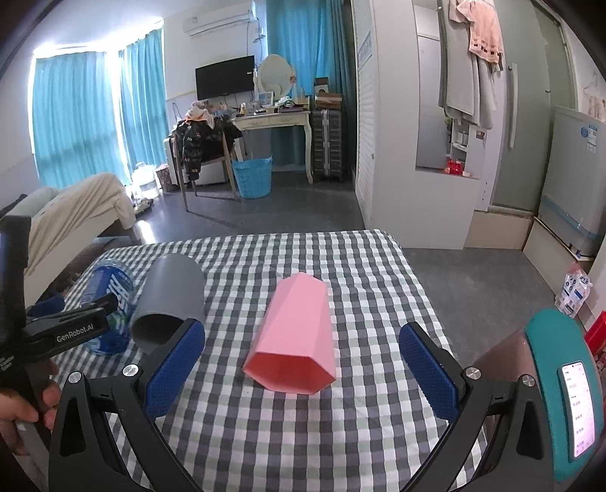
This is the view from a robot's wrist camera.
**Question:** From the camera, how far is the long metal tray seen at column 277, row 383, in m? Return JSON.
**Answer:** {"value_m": null}

**Question:** the depth at point column 390, row 428, in m? Return JSON.
**Answer:** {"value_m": 0.14}

**Question:** At which pixel can you see the checked table, and how far away, in m? Return JSON.
**Answer:** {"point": [364, 265], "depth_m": 0.31}

**Question:** Between point column 351, row 211 and point column 157, row 129, what's the distance, in m? Return JSON.
**Answer:** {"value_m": 2.88}

